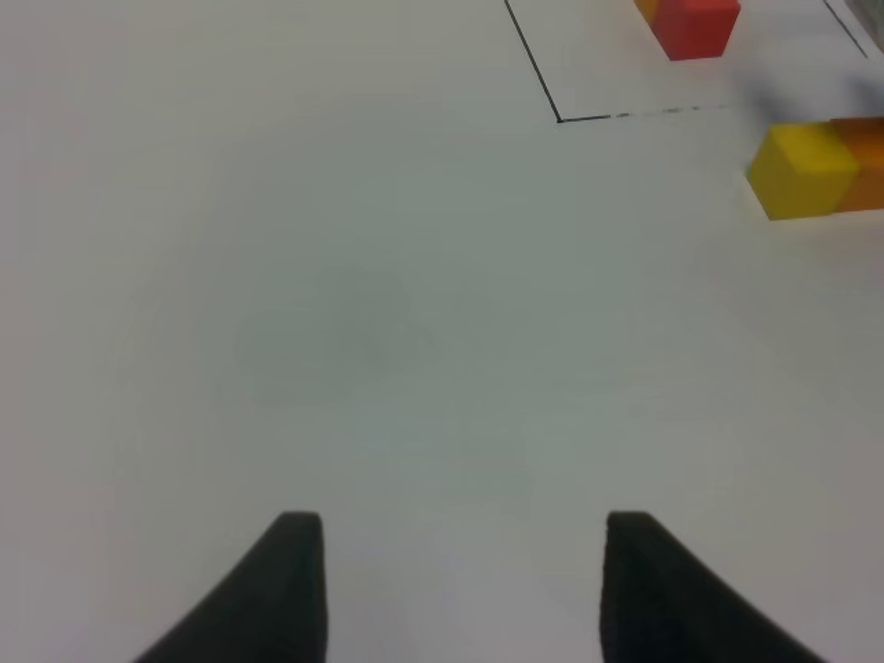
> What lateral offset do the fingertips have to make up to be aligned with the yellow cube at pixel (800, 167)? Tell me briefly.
About 19.6 cm to the right.
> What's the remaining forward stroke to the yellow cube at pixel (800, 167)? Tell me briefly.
Estimated 37.1 cm.
